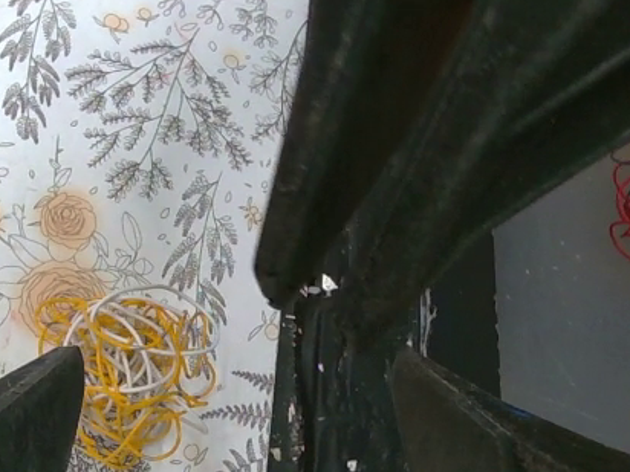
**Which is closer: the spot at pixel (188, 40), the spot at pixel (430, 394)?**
spot at pixel (430, 394)

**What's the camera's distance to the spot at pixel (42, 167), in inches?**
11.1

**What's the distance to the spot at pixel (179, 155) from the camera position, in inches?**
12.5

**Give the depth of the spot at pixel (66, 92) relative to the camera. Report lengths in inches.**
11.8

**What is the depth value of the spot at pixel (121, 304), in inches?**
10.4

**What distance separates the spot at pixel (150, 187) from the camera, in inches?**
11.9

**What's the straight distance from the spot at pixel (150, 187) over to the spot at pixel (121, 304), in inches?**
2.7

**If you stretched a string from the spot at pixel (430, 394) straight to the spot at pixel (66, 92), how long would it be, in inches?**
10.1

